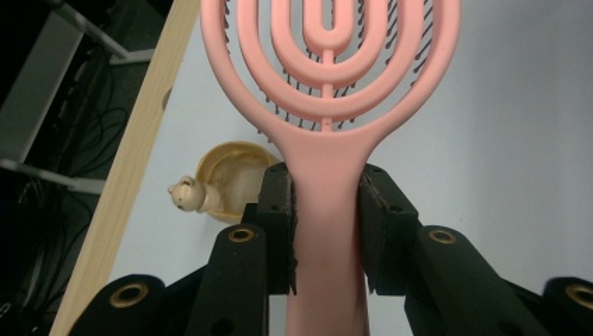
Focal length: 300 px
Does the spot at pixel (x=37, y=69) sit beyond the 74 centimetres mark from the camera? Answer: Yes
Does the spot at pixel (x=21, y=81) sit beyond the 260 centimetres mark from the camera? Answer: No
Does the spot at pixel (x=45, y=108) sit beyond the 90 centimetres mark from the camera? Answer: Yes
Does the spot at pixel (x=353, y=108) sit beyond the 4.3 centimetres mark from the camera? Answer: Yes
